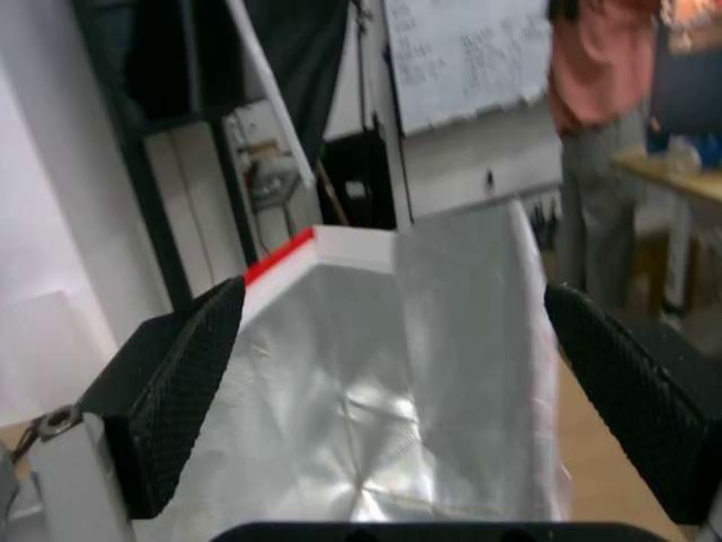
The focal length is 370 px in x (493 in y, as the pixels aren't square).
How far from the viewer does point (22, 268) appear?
2.318 ft

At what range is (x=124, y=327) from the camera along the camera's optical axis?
78.7 centimetres

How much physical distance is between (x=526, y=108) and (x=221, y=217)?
226.6cm

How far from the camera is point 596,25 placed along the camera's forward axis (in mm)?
1099

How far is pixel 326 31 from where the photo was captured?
3.664ft

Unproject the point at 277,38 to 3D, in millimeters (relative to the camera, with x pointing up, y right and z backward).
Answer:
(519, -250, -1053)

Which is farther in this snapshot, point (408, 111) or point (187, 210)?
point (408, 111)

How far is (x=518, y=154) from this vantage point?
2.693 metres

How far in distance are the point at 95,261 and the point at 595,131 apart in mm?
1470

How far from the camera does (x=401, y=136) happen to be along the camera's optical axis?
2401 millimetres

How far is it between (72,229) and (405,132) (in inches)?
79.15

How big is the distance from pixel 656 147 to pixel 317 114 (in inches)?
39.53

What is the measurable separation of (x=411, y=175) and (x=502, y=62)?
2.679 feet

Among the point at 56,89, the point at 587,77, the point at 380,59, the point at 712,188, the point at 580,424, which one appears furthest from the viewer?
the point at 380,59

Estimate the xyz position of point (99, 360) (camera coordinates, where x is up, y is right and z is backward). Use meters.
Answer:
(-0.129, -0.535, -0.731)

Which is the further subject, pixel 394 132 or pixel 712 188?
pixel 394 132

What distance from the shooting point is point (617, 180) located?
1247mm

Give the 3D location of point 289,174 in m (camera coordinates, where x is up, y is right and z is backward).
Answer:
(0.416, -0.405, -2.006)

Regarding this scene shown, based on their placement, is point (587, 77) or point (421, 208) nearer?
point (587, 77)

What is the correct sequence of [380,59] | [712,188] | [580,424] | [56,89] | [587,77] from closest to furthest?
[580,424] → [56,89] → [712,188] → [587,77] → [380,59]

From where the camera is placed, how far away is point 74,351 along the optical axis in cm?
71.2

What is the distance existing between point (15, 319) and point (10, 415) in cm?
20.8

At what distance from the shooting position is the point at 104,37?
2.283ft
